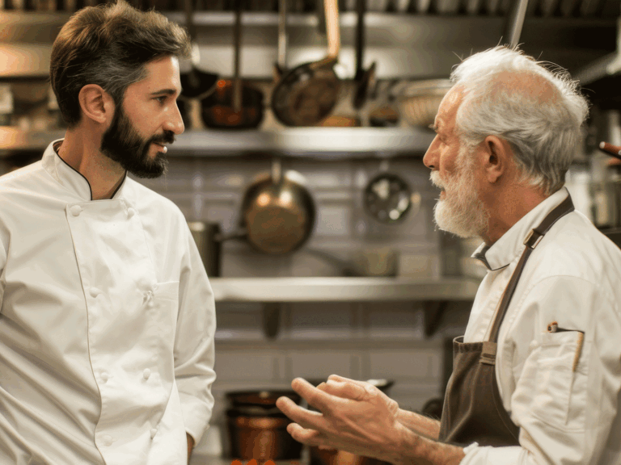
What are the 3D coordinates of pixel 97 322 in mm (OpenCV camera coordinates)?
(-411, 174, 1222)

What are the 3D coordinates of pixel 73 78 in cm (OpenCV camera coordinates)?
(-48, -31, 129)

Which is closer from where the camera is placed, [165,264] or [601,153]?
[165,264]

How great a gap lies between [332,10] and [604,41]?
126 cm

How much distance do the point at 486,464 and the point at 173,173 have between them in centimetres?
205

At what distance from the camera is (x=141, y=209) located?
1.41m

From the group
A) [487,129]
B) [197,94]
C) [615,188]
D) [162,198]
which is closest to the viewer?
[487,129]

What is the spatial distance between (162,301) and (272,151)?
1189 mm

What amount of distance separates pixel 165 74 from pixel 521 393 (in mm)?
905

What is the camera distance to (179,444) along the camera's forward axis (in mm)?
1355

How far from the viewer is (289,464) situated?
7.40 ft

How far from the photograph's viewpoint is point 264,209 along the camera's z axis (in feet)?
8.69

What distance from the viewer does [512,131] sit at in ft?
3.88

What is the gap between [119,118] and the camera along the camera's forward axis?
1281 mm

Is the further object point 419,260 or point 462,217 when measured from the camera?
point 419,260

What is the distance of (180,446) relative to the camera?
1.36m

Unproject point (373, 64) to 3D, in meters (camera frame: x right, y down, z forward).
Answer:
(0.25, -0.65, 2.52)

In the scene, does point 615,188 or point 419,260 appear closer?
point 615,188

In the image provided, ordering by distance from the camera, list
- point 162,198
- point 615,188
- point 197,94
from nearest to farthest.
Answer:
point 162,198 → point 615,188 → point 197,94

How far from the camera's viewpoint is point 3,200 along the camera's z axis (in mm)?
1191

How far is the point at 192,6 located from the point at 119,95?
1.57 metres

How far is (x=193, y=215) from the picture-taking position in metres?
2.79

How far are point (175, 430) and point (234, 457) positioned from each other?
1.00 meters
